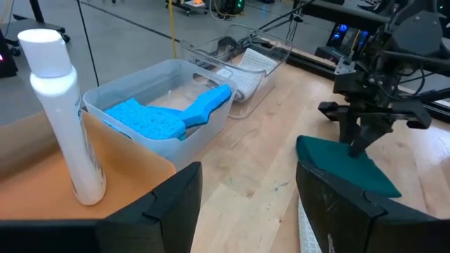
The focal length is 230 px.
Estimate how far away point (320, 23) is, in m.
4.420
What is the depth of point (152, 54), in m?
2.695
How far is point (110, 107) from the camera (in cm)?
32.3
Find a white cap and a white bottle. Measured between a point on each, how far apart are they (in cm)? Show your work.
White cap: pixel (43, 44), depth: about 15.7 cm
White bottle: pixel (53, 72), depth: about 17.0 cm
Gap in the image plane: about 1.7 cm
Depth gap = 17.0 - 15.7 = 1.3 cm
Total distance = sqrt(gap in the image plane^2 + depth gap^2) = sqrt(1.7^2 + 1.3^2) = 2.1 cm
